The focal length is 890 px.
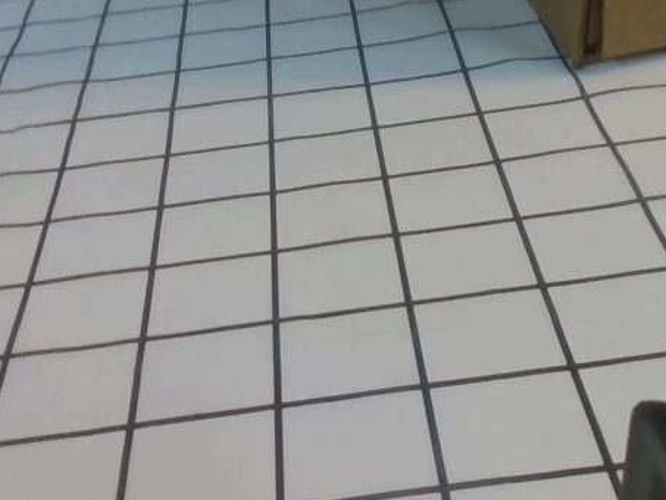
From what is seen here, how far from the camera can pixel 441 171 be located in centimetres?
38.0

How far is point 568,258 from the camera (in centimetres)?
32.9

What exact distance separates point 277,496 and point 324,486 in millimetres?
14

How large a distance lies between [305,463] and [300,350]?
48 millimetres

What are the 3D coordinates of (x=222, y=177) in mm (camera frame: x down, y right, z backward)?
(-32, -48, -394)

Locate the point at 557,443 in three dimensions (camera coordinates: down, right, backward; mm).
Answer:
(59, 68, -267)

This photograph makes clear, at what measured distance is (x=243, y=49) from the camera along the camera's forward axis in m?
0.484

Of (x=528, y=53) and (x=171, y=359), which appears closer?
(x=171, y=359)

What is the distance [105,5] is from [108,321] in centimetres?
28.1

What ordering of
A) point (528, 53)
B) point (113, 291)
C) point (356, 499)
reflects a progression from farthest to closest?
1. point (528, 53)
2. point (113, 291)
3. point (356, 499)

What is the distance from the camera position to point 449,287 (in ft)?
1.065

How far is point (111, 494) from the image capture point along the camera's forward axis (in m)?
0.271

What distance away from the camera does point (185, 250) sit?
1.173ft

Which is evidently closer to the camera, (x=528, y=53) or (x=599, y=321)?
(x=599, y=321)

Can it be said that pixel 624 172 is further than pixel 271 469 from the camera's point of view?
Yes

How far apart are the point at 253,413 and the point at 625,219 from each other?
0.531 ft

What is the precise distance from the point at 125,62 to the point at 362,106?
0.143 metres

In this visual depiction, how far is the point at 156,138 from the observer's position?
1.391ft

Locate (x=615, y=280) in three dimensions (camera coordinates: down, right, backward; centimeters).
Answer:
(1.1, 10.1, -31.8)

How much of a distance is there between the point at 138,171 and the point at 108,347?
0.110 m

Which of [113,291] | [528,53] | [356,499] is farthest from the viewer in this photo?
[528,53]

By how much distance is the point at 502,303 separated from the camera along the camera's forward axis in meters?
0.315

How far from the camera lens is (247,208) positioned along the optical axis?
0.375 meters
